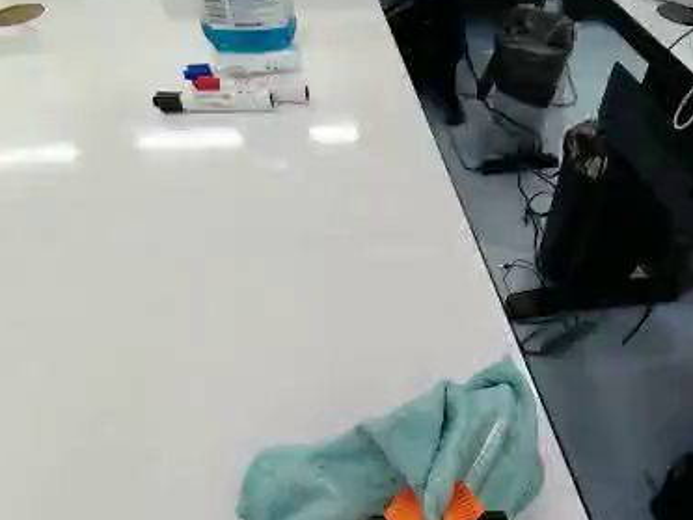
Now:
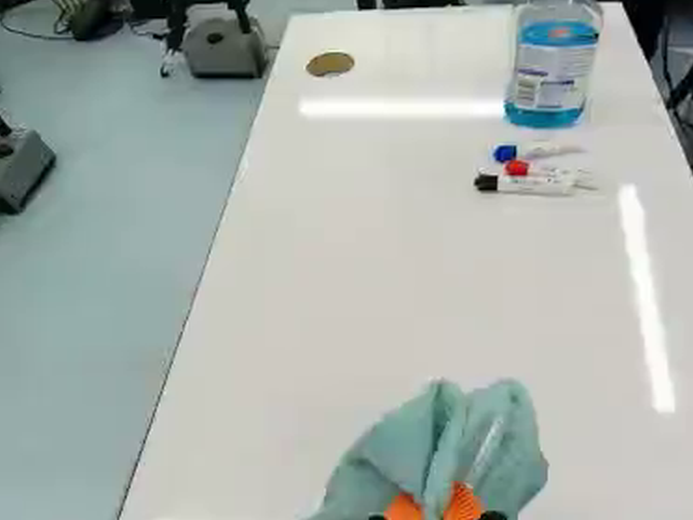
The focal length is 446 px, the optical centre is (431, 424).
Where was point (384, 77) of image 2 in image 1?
[75, 18]
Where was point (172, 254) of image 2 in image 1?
out of view
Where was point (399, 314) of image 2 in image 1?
[21, 247]
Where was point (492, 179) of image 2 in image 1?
[174, 96]
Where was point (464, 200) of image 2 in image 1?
[141, 122]
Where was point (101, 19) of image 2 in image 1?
out of view
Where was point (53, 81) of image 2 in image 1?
out of view
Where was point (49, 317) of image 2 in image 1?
out of view
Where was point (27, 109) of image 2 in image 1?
out of view
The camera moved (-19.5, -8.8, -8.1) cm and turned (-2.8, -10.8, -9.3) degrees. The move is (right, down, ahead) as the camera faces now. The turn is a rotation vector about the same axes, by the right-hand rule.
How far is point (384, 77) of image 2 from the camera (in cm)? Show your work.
Match in image 1: (75, 18)
Lens distortion: too large to triangulate
Depth ≈ 69.3 cm
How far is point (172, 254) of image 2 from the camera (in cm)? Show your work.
Match in image 1: out of view, so can't triangulate
Depth ≈ 162.7 cm
